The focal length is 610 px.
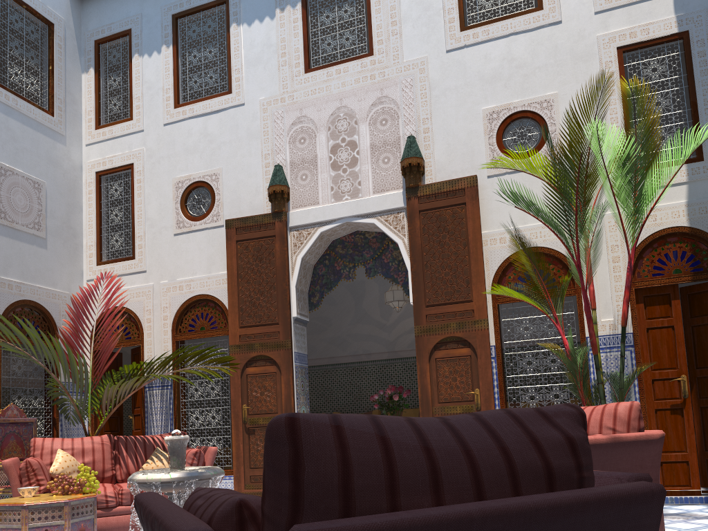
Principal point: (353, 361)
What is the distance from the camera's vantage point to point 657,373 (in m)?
4.24

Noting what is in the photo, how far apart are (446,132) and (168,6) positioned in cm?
324

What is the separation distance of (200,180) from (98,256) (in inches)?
52.2

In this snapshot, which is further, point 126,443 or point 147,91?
point 147,91

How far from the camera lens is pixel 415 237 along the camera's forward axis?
4833 mm

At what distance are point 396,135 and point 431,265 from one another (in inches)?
46.1

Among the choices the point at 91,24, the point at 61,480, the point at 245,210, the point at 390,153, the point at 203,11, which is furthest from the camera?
the point at 91,24

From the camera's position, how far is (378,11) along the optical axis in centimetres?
517

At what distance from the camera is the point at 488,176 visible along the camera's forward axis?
474 cm

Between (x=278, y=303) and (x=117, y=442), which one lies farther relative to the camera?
(x=278, y=303)

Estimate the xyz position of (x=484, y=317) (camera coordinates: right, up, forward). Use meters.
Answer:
(0.99, 0.34, 4.60)

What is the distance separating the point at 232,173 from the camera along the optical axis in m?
5.56

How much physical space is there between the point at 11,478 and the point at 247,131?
354 cm

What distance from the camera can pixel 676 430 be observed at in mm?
4182

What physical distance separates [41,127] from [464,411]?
15.5 feet

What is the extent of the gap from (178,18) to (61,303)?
3016 millimetres

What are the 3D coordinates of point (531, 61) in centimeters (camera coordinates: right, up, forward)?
(138, 233, 470)

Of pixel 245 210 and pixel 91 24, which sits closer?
pixel 245 210

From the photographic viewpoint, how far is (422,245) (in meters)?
4.82

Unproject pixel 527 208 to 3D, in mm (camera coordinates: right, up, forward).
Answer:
(1017, 897, 3557)

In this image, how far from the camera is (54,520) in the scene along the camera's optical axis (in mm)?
3370

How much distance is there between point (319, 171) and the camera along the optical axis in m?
5.25

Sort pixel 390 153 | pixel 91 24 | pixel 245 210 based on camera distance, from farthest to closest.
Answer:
pixel 91 24
pixel 245 210
pixel 390 153
